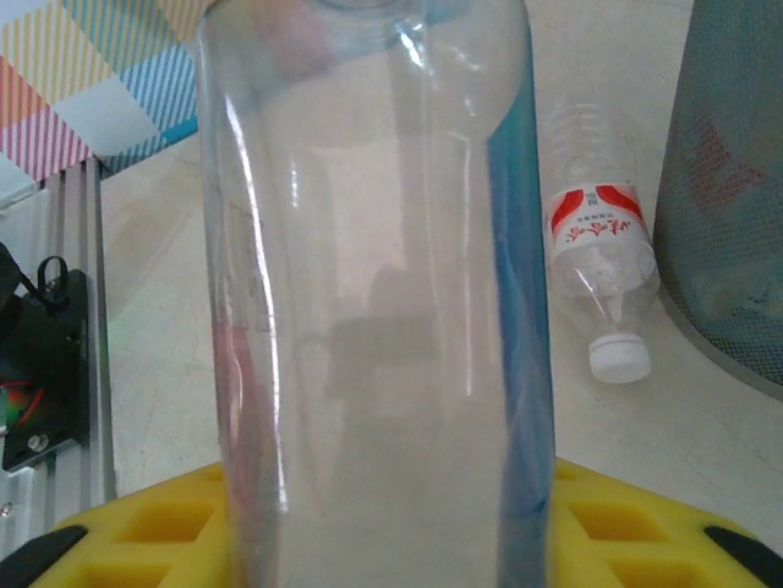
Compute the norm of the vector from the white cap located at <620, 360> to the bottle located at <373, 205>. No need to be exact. 10 inches
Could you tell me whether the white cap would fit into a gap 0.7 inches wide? no
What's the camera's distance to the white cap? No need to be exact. 10 inches
